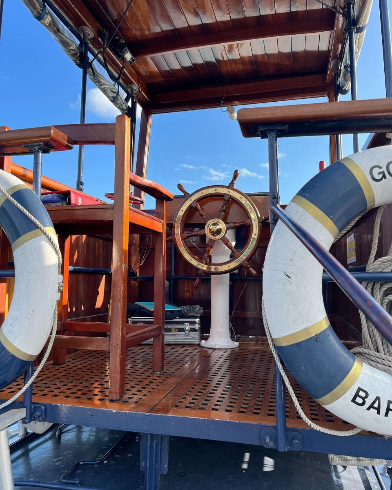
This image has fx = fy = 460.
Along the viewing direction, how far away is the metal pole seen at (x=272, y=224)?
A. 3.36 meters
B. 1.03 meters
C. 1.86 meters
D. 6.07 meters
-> C
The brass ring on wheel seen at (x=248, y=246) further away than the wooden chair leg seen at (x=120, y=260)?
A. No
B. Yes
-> B
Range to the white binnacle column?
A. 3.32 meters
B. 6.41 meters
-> A
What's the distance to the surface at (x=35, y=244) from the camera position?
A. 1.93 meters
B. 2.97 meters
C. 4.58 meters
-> A
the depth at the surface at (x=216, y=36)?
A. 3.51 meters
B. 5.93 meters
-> A
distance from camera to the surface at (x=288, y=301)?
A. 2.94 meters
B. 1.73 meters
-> B
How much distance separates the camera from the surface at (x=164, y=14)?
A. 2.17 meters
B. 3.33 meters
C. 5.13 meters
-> B
